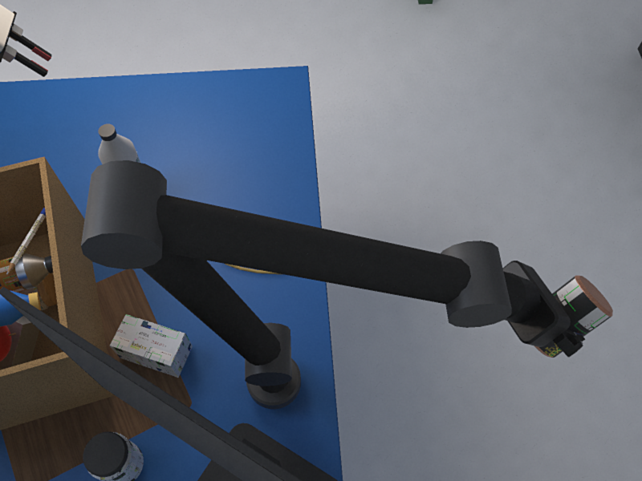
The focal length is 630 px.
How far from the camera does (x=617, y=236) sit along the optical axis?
213.1 cm

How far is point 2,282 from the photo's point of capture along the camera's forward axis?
3.498ft

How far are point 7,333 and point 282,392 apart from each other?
0.47m

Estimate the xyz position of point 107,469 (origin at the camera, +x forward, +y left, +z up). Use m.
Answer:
(0.959, 0.327, -0.350)

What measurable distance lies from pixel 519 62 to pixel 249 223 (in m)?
2.19

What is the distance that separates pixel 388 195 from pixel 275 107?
859 mm

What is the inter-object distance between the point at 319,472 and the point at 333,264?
0.54 metres

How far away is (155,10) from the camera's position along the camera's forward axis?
8.716ft

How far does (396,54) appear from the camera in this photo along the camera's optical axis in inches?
99.81

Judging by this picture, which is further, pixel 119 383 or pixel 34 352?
pixel 34 352

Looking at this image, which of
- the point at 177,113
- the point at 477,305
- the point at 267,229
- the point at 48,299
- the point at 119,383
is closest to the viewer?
the point at 267,229

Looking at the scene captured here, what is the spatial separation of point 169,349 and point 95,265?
27.7cm

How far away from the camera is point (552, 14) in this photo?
264.6cm

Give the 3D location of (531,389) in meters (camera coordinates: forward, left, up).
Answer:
(1.879, -0.630, -0.445)

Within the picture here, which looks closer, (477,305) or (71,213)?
(477,305)

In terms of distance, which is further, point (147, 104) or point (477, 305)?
point (147, 104)

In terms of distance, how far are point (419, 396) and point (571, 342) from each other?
3.500ft

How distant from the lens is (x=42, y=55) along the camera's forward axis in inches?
44.44

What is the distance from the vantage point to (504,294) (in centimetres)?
70.5

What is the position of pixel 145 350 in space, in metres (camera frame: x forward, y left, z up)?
(1.087, 0.303, -0.191)

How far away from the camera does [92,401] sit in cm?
110.8

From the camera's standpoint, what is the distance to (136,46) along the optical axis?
2.56 metres

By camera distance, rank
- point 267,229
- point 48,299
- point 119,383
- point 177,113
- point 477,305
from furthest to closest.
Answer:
point 177,113
point 48,299
point 119,383
point 477,305
point 267,229
